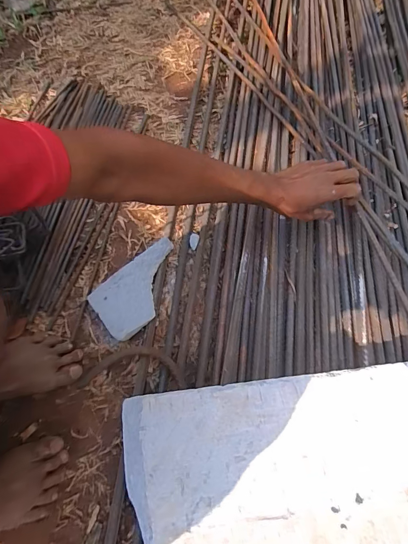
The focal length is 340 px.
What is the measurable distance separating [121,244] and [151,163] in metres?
0.319

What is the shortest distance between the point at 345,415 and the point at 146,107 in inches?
29.21

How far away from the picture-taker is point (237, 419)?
1.391 feet

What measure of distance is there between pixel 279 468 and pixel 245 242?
346mm

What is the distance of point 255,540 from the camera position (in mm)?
386

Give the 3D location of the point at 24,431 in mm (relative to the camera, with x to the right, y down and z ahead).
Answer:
(-274, 239, 551)

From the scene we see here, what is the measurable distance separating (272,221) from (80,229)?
0.376 meters

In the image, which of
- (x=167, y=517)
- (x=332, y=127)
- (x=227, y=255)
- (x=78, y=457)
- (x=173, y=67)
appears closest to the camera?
(x=167, y=517)

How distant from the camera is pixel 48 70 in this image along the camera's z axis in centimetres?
81.5

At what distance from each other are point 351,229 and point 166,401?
1.502 ft

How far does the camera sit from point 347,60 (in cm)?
83.4

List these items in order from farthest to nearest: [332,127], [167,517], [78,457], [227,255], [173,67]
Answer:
[173,67], [332,127], [227,255], [78,457], [167,517]

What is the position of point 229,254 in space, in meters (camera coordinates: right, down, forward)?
(0.048, -0.037, 0.631)

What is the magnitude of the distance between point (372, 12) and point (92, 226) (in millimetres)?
997

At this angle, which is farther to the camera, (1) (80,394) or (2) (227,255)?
(2) (227,255)

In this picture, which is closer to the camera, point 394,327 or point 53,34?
point 394,327

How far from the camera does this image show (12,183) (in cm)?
24.5

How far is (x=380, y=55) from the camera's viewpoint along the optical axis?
33.00 inches

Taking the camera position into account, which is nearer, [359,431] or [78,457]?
[359,431]

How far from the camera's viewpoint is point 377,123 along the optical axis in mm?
745

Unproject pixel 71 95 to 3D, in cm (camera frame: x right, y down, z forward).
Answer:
(-32.3, -43.2, 78.2)

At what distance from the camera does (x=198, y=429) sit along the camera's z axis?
420 millimetres

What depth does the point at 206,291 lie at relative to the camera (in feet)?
2.033
